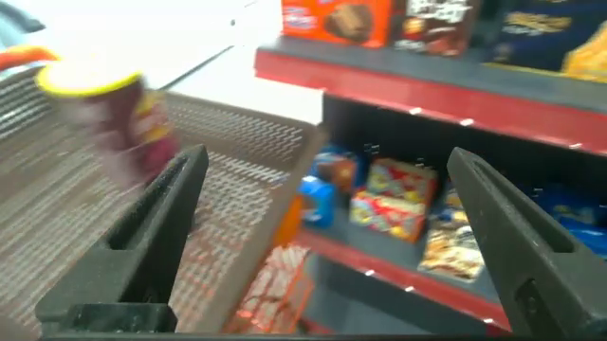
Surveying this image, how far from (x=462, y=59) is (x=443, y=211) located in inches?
10.39

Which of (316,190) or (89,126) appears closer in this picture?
(89,126)

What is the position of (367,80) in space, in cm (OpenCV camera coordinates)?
(8.5, -12.3, 40.7)

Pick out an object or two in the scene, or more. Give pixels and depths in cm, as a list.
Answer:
- basket [237, 156]: 44.7 cm

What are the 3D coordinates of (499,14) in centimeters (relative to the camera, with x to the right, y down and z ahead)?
(23.8, -19.4, 37.2)

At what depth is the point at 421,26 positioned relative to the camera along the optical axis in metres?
0.41

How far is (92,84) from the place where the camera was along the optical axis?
217mm

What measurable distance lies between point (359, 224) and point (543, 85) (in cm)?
44.5

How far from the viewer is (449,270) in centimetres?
60.8

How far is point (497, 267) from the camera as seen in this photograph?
0.312ft

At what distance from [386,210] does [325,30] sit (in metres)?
0.38

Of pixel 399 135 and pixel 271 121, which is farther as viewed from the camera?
pixel 399 135

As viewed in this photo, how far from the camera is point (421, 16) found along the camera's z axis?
1.330 ft

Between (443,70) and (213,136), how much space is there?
0.33m

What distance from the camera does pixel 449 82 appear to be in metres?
0.38

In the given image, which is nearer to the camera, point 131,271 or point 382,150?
point 131,271

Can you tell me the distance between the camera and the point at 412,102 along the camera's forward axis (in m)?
0.40

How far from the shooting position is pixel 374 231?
709 millimetres
